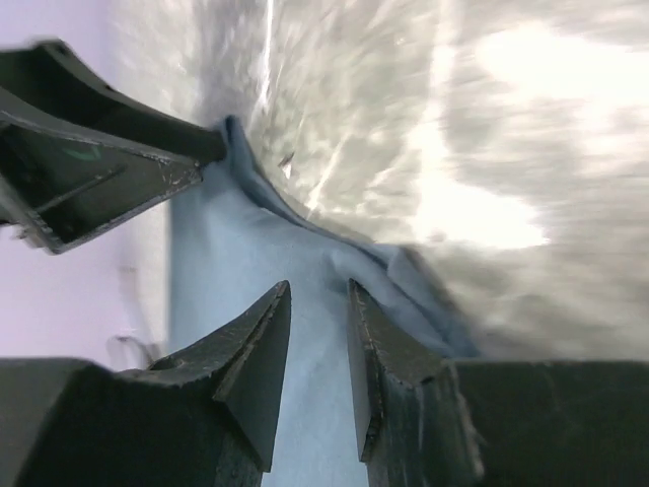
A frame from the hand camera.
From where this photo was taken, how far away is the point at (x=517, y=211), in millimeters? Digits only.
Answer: 99
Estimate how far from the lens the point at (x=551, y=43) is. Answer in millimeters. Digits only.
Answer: 86
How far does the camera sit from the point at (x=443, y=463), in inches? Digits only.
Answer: 1.3
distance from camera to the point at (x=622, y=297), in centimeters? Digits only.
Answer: 8.3
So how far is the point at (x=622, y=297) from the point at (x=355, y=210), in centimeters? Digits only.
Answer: 8.9
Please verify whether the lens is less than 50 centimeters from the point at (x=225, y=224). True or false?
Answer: True.
